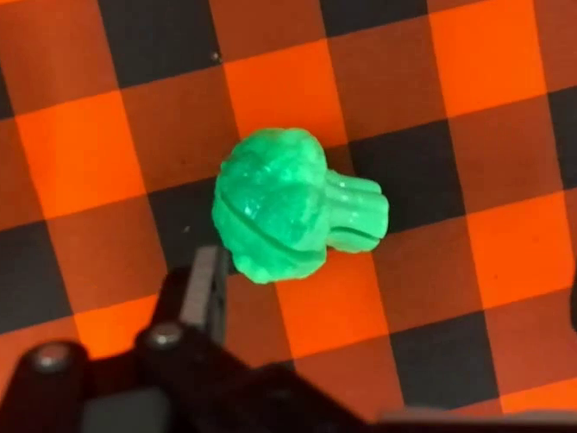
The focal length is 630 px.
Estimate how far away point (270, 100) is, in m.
0.24
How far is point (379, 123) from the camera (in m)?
0.25
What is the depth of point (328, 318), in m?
0.26
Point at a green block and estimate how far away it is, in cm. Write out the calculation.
Pixel: (277, 206)
Edge pixels: (265, 129), (322, 264)
Span in pixels = sqrt((322 - 265)^2 + (264 - 129)^2) = 147 px
Actual span ≈ 5.0 cm
Depth = focal length * actual span / span in pixels = 630 * 5.0 / 147 = 21.4 cm
